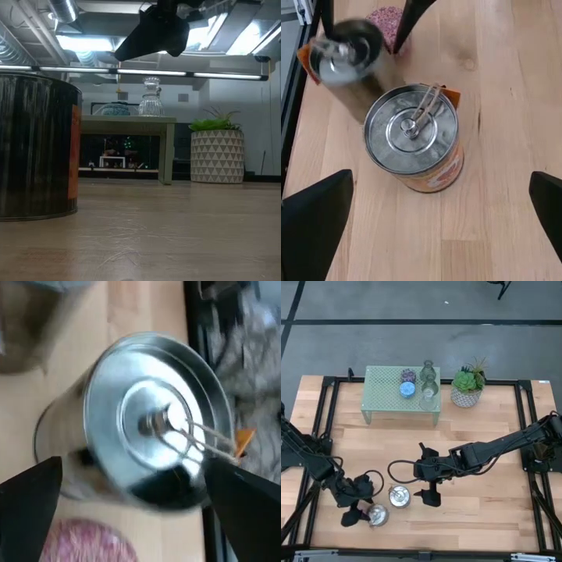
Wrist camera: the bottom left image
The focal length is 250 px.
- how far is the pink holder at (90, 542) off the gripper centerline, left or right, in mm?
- Left: 20 mm.
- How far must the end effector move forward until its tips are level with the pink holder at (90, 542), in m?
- 0.010 m.
